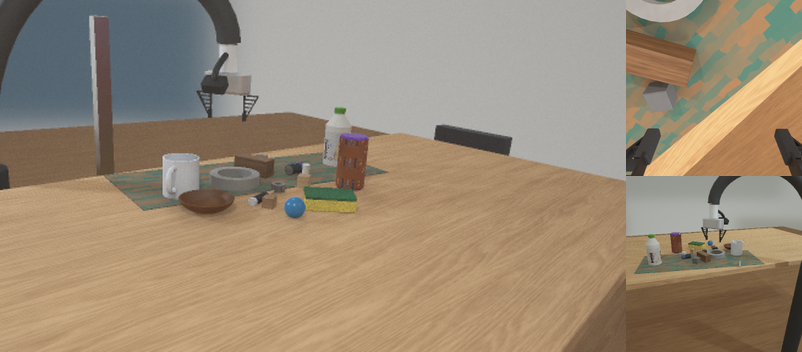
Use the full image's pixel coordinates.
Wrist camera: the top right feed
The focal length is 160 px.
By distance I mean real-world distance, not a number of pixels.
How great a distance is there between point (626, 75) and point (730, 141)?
1.350 metres

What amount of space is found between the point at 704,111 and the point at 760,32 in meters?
0.144

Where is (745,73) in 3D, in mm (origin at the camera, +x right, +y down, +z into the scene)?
(43, -19, 224)

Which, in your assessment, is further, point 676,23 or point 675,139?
point 675,139

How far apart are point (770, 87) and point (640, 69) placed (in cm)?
17.4

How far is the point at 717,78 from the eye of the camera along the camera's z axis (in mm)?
228

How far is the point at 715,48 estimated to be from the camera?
0.671 ft

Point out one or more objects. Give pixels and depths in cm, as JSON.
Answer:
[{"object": "cube", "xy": [660, 96], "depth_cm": 20.8}, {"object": "block", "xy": [651, 57], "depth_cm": 16.9}]

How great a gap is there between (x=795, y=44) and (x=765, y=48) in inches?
1.50

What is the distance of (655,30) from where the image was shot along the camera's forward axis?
0.194 metres

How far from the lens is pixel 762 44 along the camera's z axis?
20.1 cm

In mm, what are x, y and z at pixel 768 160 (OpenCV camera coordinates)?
(525, 696, 1596)

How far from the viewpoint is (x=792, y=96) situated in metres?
1.179

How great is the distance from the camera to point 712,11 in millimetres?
181

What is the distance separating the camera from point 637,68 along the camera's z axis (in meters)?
0.176

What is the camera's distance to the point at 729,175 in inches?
68.71
